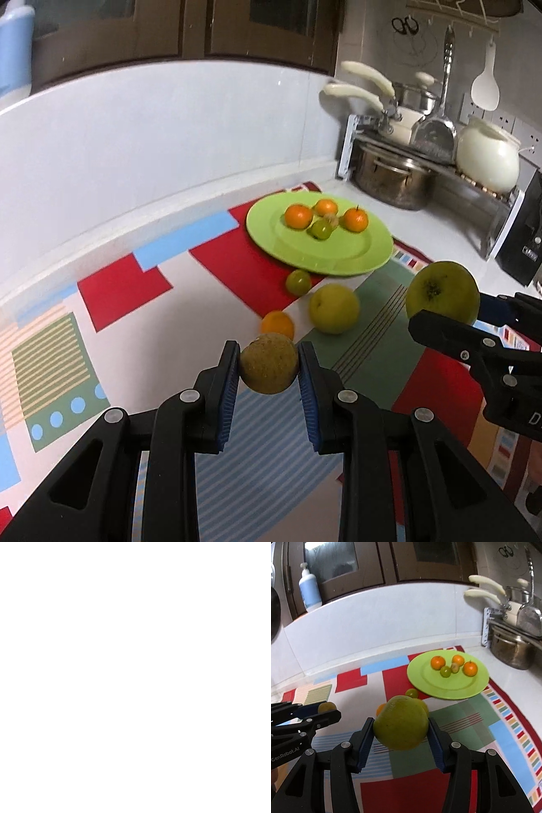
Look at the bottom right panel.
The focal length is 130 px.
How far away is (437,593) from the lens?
1.114 ft

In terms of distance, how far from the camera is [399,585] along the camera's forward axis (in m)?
0.305

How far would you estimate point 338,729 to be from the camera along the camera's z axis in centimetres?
23.2

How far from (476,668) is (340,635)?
1.310 ft

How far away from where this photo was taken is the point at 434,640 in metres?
0.427

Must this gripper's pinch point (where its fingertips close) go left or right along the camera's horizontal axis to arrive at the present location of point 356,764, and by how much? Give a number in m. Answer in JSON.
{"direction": "left", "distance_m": 0.024}

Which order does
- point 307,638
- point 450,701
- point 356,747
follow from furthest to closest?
point 307,638 > point 450,701 > point 356,747

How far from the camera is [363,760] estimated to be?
0.067 metres

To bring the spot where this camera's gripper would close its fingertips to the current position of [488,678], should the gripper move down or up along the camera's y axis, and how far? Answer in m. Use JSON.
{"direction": "up", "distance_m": 0.046}

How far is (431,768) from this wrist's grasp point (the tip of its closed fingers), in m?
0.107

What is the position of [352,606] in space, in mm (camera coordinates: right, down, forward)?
(-151, -208, 308)

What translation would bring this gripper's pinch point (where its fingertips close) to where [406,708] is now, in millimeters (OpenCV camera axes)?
(5, -20, -31)

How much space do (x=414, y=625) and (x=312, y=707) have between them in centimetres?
36.0

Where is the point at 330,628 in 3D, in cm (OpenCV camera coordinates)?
(-23.0, -15.3, 32.4)

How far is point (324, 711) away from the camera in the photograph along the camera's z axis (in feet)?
0.452

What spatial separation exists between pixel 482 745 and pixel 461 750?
159 millimetres

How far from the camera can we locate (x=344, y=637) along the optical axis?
0.353 m

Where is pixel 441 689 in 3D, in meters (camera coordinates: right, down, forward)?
(0.079, 0.027, 0.280)

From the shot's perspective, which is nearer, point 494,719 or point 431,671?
point 494,719

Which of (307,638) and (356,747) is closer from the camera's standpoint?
(356,747)

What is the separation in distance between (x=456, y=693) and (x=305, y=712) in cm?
28.0

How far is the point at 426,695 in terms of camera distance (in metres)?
0.287

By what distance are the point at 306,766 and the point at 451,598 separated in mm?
492

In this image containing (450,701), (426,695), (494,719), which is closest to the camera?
(494,719)

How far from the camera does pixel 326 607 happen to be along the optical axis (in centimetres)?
28.3

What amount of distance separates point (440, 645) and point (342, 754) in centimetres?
43.4

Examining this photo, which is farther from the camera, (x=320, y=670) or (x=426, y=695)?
(x=320, y=670)
